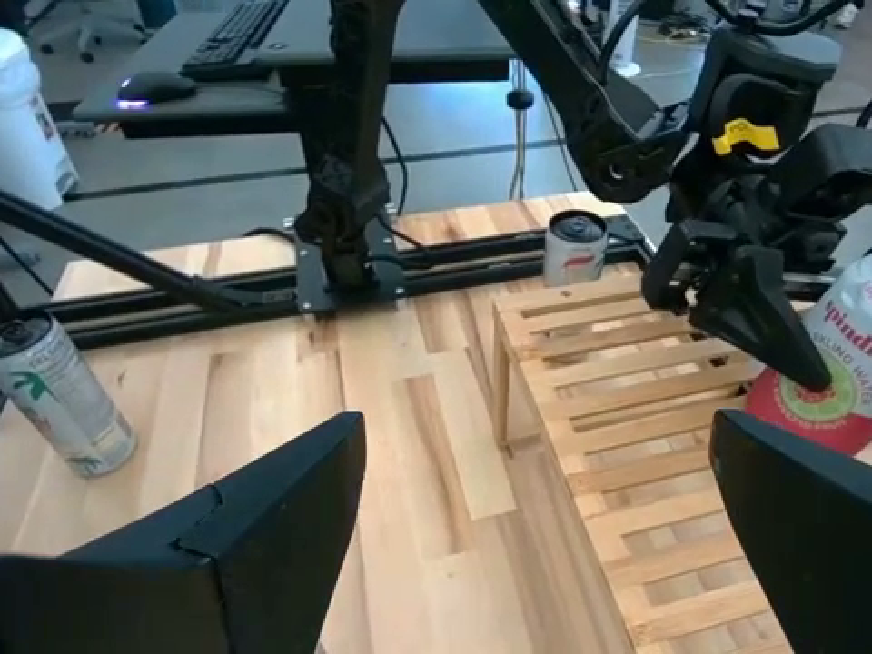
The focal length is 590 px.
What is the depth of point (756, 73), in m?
0.35
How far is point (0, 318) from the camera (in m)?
0.45
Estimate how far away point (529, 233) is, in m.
0.79
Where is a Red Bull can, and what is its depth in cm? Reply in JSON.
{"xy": [576, 229], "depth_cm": 54.6}
